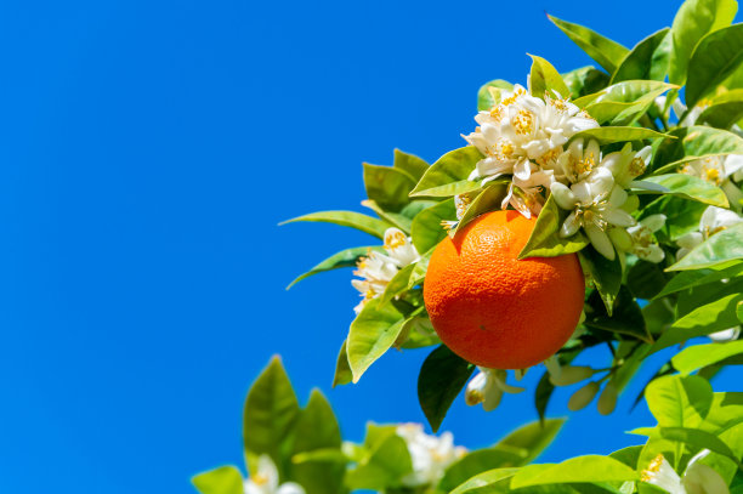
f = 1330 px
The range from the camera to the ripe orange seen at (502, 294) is 22 inches.
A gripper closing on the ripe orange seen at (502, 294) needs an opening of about 3 inches.
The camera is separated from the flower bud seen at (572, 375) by 27 inches.
